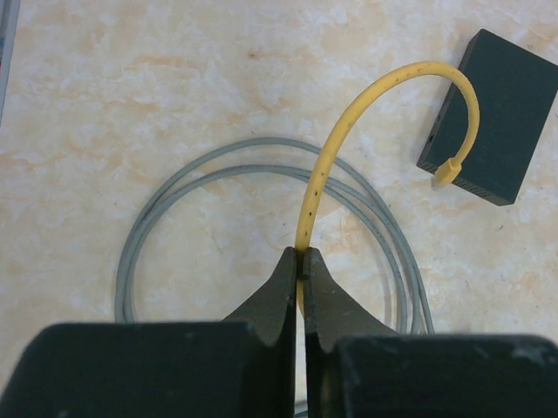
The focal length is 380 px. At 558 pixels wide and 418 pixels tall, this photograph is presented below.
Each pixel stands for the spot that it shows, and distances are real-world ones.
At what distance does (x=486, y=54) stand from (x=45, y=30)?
45.3 centimetres

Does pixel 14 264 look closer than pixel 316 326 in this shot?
No

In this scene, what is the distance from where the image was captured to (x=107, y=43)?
0.396 m

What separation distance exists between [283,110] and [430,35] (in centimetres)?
18.4

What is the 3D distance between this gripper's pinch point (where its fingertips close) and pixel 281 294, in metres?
0.053

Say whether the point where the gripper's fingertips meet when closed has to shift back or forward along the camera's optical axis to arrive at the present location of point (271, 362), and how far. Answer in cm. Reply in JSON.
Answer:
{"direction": "back", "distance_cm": 10.4}

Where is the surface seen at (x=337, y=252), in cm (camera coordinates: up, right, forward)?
(-4.4, 5.9, 37.6)

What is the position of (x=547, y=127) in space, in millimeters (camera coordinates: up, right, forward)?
(90, 295, 393)

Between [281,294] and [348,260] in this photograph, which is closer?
[281,294]

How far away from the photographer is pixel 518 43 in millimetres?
403

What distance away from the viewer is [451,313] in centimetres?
37.1

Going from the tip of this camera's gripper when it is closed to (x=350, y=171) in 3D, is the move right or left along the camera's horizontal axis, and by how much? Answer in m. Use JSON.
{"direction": "right", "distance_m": 0.063}

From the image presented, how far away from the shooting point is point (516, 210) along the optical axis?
0.383 metres

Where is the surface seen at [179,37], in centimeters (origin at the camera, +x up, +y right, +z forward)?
(17.9, -10.4, 39.8)

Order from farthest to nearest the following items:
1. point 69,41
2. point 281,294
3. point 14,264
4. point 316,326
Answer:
1. point 69,41
2. point 14,264
3. point 281,294
4. point 316,326

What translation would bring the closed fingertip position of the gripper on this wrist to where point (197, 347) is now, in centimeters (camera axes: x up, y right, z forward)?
(0.7, -1.6, -11.6)

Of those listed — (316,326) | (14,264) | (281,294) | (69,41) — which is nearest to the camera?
(316,326)

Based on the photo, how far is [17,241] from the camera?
37.4 centimetres

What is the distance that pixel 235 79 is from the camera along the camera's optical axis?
0.394m

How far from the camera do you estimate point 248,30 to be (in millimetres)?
400

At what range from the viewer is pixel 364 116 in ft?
1.284

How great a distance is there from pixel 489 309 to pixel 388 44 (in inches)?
11.80

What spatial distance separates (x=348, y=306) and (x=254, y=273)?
0.954 ft

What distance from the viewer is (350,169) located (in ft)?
1.252

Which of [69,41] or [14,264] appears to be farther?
[69,41]

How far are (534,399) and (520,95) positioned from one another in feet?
1.414

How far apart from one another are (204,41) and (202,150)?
11.7cm
